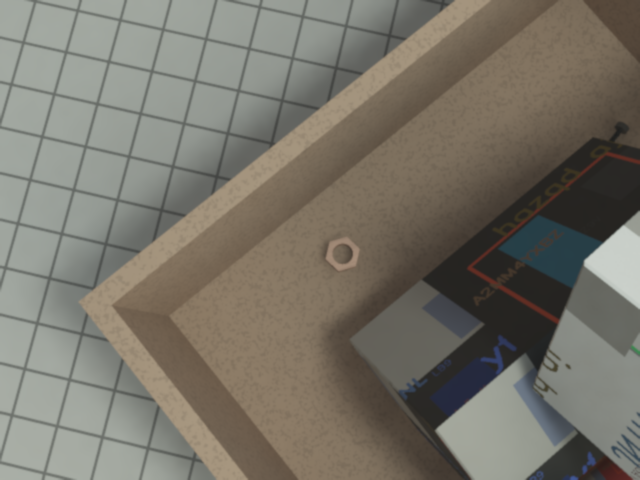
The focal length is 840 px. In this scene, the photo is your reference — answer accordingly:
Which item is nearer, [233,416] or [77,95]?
[233,416]

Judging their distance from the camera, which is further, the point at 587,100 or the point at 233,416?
the point at 587,100

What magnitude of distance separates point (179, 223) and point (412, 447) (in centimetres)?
18.4

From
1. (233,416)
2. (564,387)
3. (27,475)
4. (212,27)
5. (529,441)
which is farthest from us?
(212,27)

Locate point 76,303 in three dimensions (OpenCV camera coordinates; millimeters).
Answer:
(-129, 34, 443)

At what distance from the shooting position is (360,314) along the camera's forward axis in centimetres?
43.8

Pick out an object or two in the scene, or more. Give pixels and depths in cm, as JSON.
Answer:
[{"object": "nut", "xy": [342, 243], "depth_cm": 43.4}]

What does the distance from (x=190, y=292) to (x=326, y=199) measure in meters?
0.087

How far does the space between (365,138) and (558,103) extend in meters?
0.120

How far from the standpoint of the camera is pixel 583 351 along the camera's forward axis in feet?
0.879

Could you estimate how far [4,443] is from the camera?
1.426 ft

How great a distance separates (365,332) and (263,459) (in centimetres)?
7.4

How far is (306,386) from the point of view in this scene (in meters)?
0.433

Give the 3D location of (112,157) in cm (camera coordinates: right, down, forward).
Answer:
(-11.2, -4.5, 45.3)

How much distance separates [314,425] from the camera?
0.431 meters

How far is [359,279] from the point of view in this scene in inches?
17.33

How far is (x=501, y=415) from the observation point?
31.7 centimetres

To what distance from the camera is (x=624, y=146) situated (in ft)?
1.254
